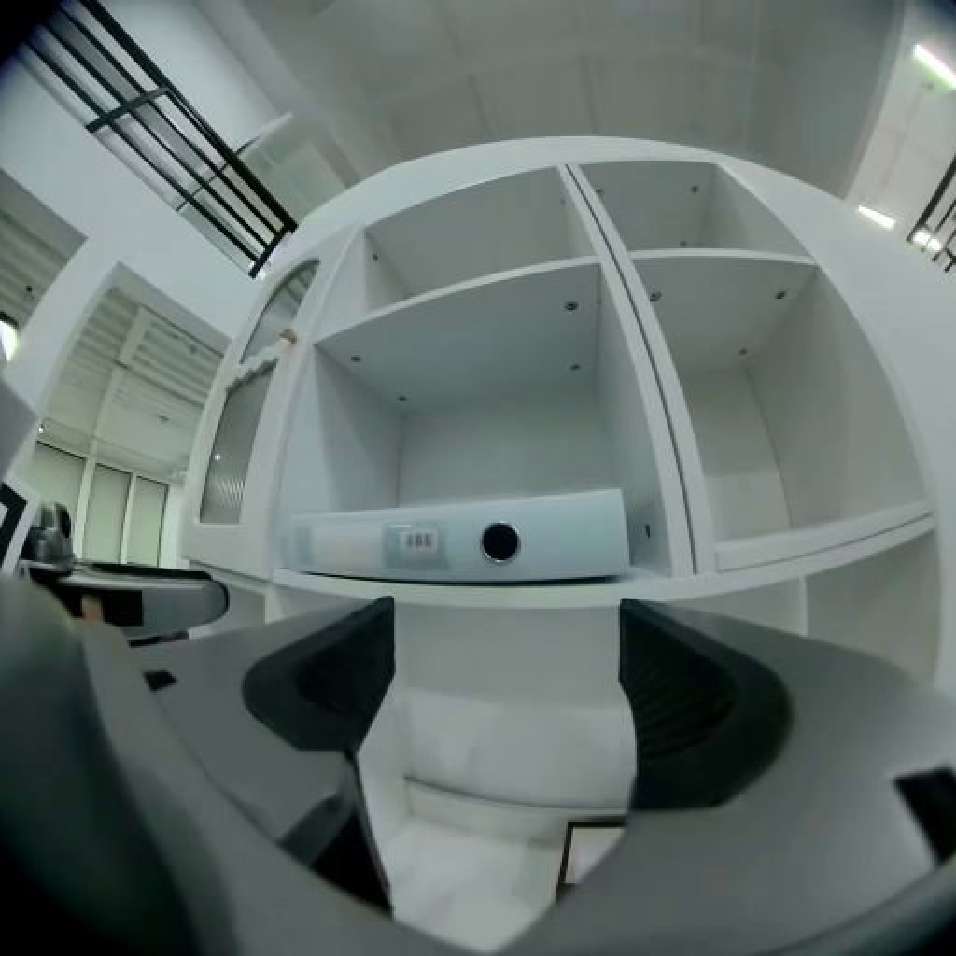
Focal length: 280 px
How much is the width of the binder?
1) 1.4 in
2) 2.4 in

2

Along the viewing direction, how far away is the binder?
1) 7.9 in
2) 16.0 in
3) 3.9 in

1

